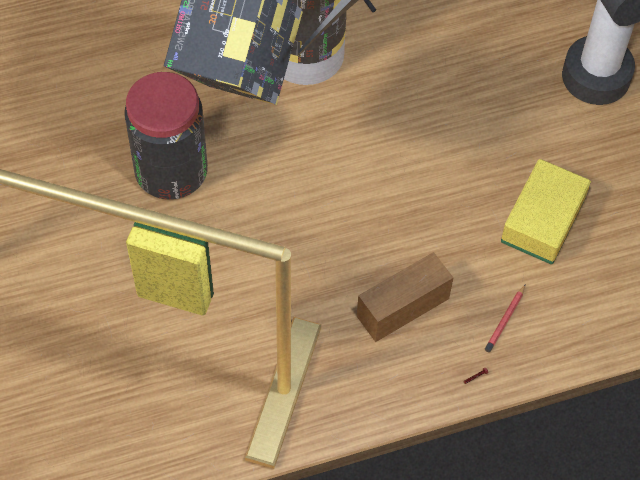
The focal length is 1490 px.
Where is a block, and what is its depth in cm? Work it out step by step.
Location: (404, 296)
Edge pixels: (361, 322), (447, 271)
Size in pixels = sqrt((447 - 361)^2 + (322 - 271)^2) = 100 px
Actual size ≈ 10.2 cm
Depth = focal length * actual size / size in pixels = 1490 * 10.2 / 100 = 152.0 cm
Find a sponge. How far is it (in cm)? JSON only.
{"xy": [170, 268], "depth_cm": 127.4}
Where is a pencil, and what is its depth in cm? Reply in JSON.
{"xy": [504, 320], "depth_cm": 153.2}
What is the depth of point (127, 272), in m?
1.56
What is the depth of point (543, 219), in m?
1.55
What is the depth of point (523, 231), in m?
1.55
